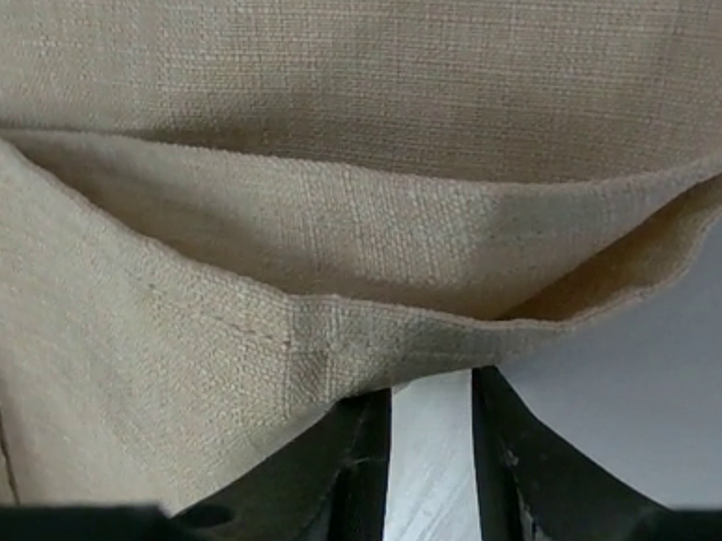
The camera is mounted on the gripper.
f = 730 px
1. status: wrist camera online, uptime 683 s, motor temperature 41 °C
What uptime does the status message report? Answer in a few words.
683 s
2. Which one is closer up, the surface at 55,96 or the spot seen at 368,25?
spot seen at 368,25
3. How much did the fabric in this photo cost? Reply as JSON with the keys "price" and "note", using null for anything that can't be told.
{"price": null, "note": "The photo doesn't show what the fabric cost, so I can't tell."}
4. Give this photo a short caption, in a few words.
Gripper close to folded beige fabric
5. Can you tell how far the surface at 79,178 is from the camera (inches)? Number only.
6.4
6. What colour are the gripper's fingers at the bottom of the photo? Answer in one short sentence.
The gripper's fingers are black.
